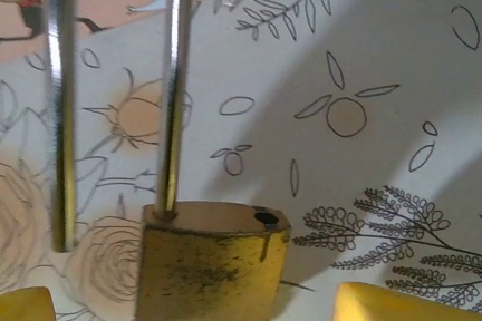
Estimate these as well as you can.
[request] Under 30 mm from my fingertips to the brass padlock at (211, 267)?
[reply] yes
